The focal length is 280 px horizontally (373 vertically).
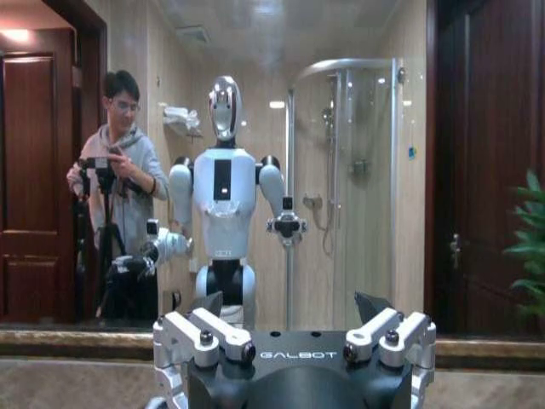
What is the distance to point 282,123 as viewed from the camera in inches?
94.36

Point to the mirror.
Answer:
(358, 170)

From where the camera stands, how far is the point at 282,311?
2.375m

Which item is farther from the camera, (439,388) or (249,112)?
(249,112)

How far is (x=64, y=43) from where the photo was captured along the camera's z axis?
59.67 inches

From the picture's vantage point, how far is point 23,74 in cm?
150.7

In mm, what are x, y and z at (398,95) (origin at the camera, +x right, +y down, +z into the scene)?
(712, -499, 1607)

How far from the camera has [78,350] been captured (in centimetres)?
46.3

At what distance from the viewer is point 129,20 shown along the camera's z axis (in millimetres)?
1721

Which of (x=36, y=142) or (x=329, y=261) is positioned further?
(x=329, y=261)

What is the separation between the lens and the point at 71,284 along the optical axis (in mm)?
1515

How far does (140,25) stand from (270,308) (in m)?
1.828

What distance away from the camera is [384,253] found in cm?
169.1

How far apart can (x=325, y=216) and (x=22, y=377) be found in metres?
2.077

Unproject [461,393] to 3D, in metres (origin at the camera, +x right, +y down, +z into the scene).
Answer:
(0.290, 0.218, 0.430)

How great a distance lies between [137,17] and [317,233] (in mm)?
1745

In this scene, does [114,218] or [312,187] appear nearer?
[114,218]

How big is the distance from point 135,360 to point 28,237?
155.9cm
